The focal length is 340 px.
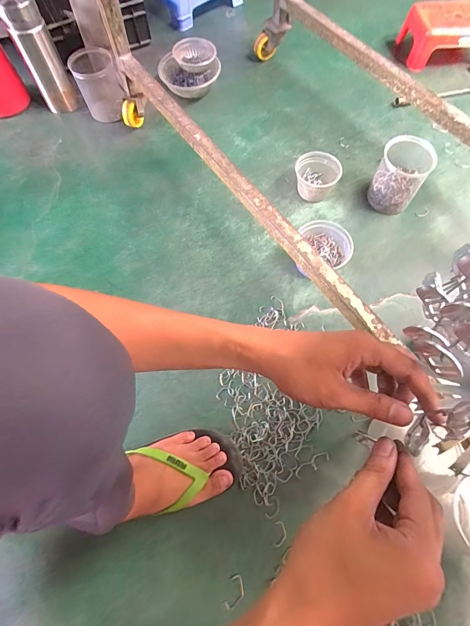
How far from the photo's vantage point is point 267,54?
97.1cm

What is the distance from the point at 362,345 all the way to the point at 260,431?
381 mm

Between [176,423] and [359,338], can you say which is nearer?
[359,338]

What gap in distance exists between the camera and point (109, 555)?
0.567 metres

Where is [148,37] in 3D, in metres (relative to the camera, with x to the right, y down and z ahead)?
(-0.266, -0.854, 1.015)

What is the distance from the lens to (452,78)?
93.0cm

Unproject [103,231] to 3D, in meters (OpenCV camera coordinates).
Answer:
(-0.299, -0.188, 0.780)

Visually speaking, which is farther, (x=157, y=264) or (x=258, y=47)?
(x=258, y=47)

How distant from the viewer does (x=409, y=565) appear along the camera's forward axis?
8.43 inches

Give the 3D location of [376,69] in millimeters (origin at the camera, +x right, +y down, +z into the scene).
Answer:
(329, -567, 746)

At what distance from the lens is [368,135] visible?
2.848ft

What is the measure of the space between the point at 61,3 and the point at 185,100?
49.4 centimetres

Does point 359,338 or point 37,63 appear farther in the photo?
point 37,63

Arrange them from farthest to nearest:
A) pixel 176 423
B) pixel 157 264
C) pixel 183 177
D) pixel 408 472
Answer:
pixel 183 177 > pixel 157 264 > pixel 176 423 > pixel 408 472

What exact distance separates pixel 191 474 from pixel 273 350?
1.138 ft

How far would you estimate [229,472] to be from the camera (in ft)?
1.875

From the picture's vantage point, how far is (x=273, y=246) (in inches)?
29.75

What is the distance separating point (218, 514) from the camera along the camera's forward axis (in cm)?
58.0

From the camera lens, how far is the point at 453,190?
78.7 cm

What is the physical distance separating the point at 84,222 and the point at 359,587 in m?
0.806

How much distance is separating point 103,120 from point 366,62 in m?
0.707

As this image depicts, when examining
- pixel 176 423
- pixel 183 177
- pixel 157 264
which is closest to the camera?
pixel 176 423

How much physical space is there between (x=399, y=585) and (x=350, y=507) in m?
0.046
